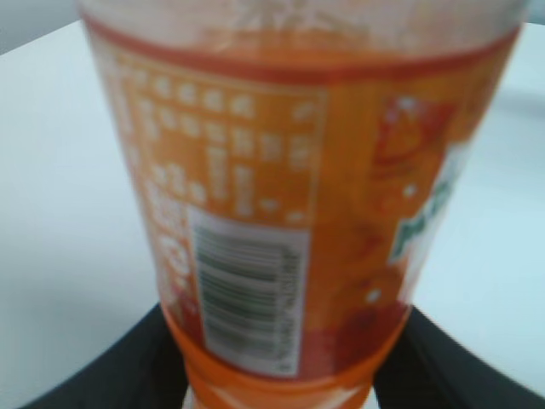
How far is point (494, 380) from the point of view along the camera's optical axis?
0.073 meters

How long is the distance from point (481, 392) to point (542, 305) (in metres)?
0.165

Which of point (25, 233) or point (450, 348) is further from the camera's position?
point (25, 233)

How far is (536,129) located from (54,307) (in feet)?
1.130

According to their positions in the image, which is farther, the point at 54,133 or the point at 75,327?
the point at 54,133

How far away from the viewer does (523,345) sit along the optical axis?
0.611 ft

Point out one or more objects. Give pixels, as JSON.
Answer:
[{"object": "label", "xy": [255, 255]}]

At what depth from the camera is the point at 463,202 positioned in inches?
10.23

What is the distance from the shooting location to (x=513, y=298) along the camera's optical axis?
8.08 inches

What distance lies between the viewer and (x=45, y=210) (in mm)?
249

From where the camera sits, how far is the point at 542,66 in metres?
0.415

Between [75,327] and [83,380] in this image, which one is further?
[75,327]

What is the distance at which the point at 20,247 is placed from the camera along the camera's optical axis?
0.226 meters

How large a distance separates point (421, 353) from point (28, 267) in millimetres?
203

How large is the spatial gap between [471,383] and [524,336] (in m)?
0.146

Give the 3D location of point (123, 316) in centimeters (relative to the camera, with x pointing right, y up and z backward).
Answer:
(-6.8, -5.8, -19.4)

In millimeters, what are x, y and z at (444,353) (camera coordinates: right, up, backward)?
(33, -31, -82)

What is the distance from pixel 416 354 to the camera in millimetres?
83
